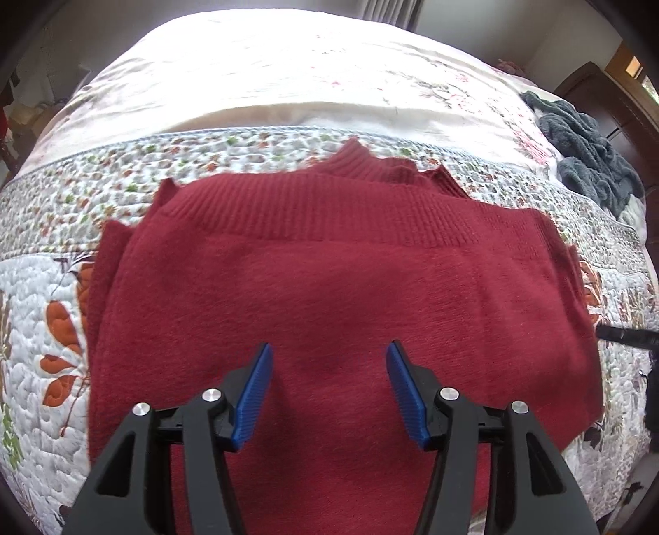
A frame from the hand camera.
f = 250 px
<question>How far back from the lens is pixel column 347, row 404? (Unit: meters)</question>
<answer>0.123 meters.</answer>
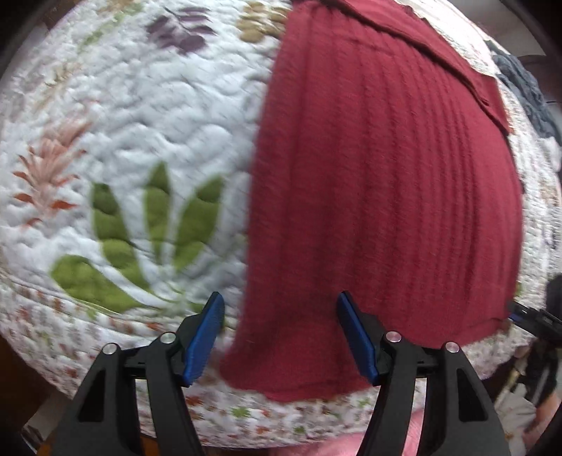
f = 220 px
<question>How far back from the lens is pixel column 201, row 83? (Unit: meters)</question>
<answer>0.097 meters.</answer>
